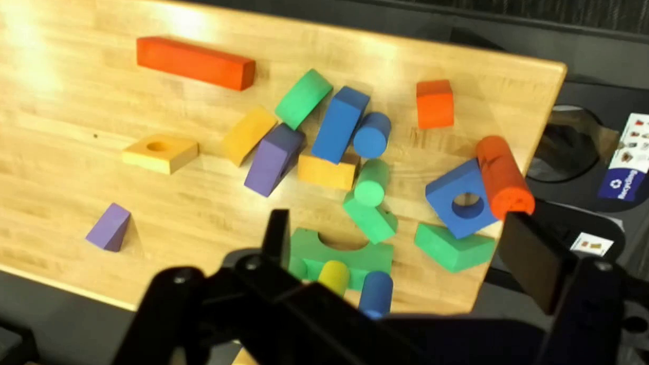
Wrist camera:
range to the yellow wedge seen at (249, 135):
52.2 cm
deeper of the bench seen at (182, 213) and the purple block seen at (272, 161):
The bench
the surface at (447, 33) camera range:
131.9 cm
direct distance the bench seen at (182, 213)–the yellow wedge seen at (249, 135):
21.6 cm
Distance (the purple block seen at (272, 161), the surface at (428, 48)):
23.0 cm
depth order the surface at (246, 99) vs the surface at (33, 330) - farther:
The surface at (33, 330)
